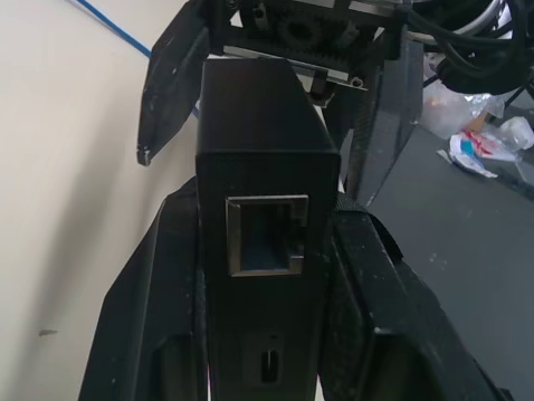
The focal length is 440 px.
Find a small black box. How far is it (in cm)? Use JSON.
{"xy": [267, 155], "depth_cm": 6.4}
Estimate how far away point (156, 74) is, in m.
0.13
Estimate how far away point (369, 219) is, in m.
0.08
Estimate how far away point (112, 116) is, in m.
0.30
